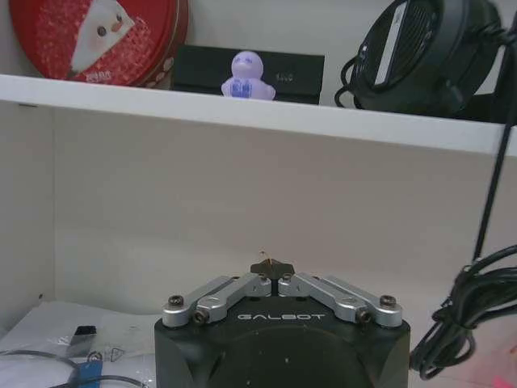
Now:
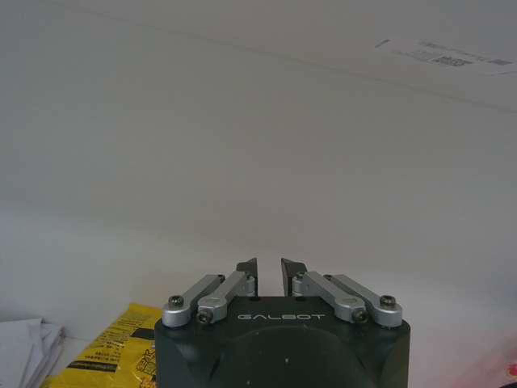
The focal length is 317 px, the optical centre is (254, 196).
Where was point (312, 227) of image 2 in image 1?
[351, 245]
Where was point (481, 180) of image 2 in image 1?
[478, 204]
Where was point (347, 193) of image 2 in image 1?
[374, 220]
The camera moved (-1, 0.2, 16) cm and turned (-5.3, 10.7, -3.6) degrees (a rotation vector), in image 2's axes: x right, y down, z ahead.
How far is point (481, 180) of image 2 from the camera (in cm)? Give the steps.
Same point in image 1: (478, 204)
Lens distortion: small
With the camera's turn undone = (478, 204) rotated by (5.3, -10.7, 3.6) degrees = (399, 186)
Shift in x = 399 - 481 = -82 px
Pixels from centre = 399 - 254 = 145 px
Depth = (focal length * move right - pixels from centre * move ahead) / shift = (317 * (-1) - 145 * 16) / (-82) = (-317 - 2320) / (-82) = -2637 / (-82) = 32.2 cm
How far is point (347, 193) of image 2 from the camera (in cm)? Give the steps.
Same point in image 1: (374, 220)
Lens distortion: small
With the camera's turn undone = (374, 220) rotated by (5.3, -10.7, 3.6) degrees = (309, 195)
Shift in x = 309 - 347 = -38 px
Pixels from centre = 309 - 254 = 55 px
Depth = (focal length * move right - pixels from centre * move ahead) / shift = (317 * (-1) - 55 * 16) / (-38) = (-317 - 880) / (-38) = -1197 / (-38) = 31.5 cm
